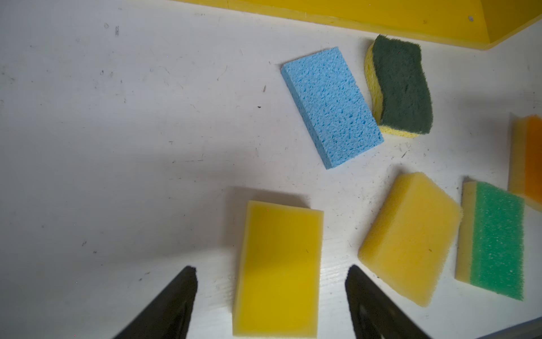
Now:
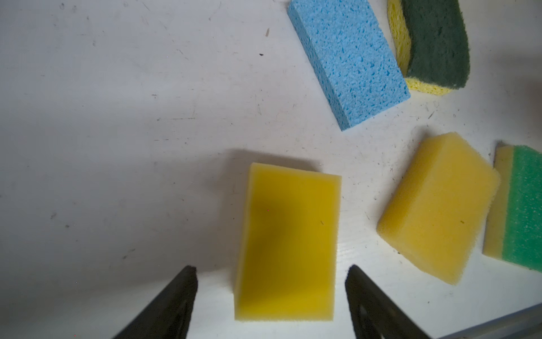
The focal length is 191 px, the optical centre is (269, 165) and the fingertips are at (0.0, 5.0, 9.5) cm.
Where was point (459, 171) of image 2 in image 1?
[425, 206]
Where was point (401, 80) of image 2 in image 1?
[376, 128]
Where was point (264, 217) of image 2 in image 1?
[259, 246]
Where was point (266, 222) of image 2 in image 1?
[260, 250]
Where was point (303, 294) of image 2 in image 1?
[291, 314]
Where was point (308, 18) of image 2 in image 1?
[298, 79]
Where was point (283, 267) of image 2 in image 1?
[275, 290]
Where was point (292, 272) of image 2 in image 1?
[282, 294]
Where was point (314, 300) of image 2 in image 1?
[301, 320]
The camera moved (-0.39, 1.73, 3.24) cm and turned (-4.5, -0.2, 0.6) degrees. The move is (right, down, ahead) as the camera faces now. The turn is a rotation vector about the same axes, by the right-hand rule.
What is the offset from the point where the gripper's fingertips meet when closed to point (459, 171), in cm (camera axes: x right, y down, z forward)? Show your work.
Same point in image 1: (425, 206)
Lens distortion: small
Without the rotation = (425, 206) rotated by (4.5, 0.2, -0.6) degrees = (424, 189)
Shift in x = 424 - 459 = -35 px
Pixels from centre = 424 - 269 = 155 px
Depth = (focal length * move right - pixels from centre * move ahead) / shift = (191 * (-0.39) - 155 * 3.24) / (-35) = (-74.49 - 502.2) / (-35) = -576.69 / (-35) = 16.5 cm
Right of the camera = (x - centre x) * depth / focal length = (459 - 269) * 16.5 / 191 = 16.4 cm
Down from the camera = (y - centre y) * depth / focal length = (171 - 165) * 16.5 / 191 = 0.5 cm
Offset = (right, down, depth) - fingertips = (16.4, 0.5, 16.5) - (0.0, 5.0, 9.5) = (16.4, -4.5, 7.0) cm
Between the fingers? no
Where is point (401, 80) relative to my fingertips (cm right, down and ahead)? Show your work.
Same point in image 1: (376, 128)
Lens distortion: small, but non-square pixels can throw off triangulation
Depth: about 18.2 cm
Right of the camera: about 12.6 cm
Down from the camera: about -7.6 cm
Offset = (right, down, depth) - fingertips = (12.6, -7.6, 18.2) - (0.0, 5.0, 9.5) = (12.6, -12.6, 8.7) cm
Between the fingers? no
